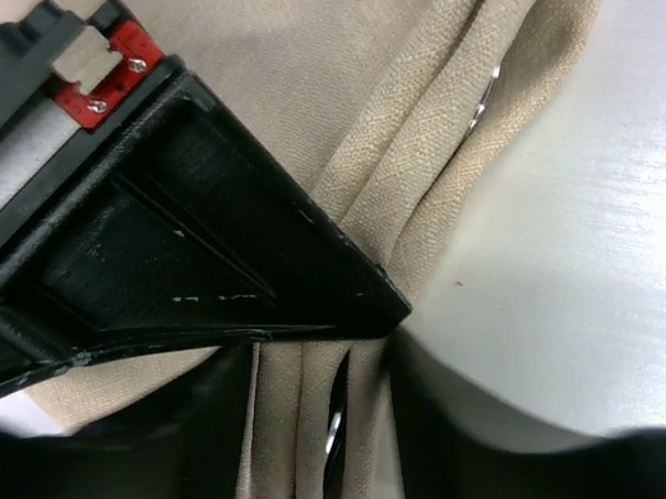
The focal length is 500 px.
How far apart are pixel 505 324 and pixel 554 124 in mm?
55

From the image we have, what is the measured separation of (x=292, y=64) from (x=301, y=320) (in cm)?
9.7

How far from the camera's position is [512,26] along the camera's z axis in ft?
0.422

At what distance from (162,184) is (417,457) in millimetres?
76

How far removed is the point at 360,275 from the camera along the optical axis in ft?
0.404

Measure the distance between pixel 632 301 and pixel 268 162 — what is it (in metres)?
0.096

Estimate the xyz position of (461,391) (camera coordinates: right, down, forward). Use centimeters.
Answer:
(2.4, 2.7, 9.5)

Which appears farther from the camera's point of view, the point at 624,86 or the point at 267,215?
the point at 624,86

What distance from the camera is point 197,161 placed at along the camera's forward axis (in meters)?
0.099

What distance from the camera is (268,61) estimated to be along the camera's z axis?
180 mm

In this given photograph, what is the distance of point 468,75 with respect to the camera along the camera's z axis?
13.1 centimetres

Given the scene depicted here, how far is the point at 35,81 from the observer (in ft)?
0.264

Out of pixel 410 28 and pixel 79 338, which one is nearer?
pixel 79 338

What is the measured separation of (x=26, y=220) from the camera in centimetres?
8.9

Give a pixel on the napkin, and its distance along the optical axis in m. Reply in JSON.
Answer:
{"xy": [328, 67], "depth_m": 0.169}

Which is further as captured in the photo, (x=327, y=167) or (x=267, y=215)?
(x=327, y=167)

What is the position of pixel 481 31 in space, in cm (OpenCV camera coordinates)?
(3.8, -5.5, 12.9)

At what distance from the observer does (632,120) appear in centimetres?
12.7
